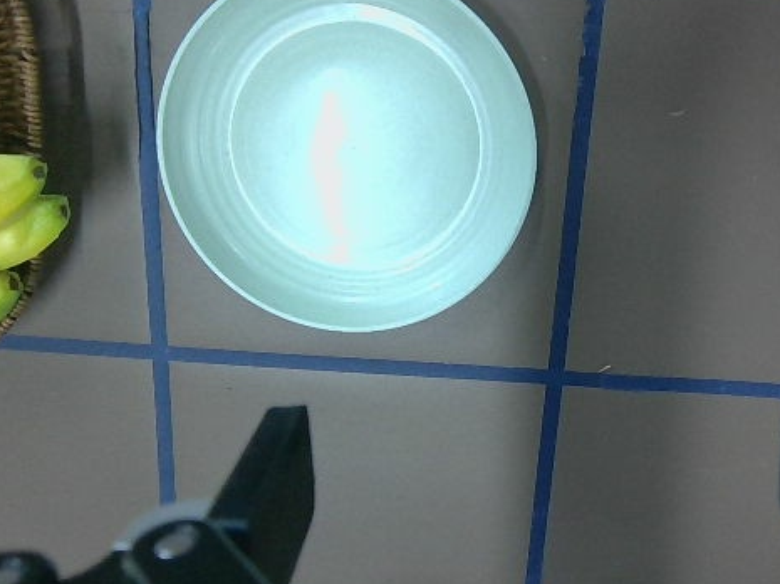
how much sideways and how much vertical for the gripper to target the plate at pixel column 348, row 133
3.7 inches left, 1.3 inches up
